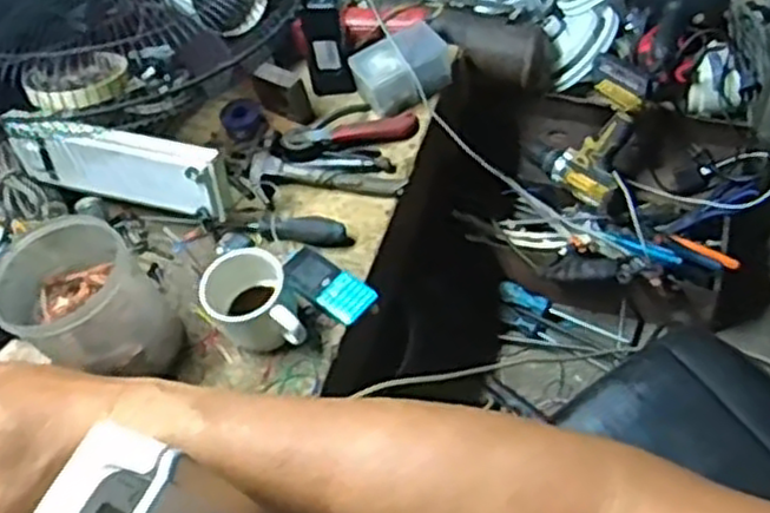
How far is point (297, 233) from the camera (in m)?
1.037
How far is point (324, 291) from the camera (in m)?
0.993
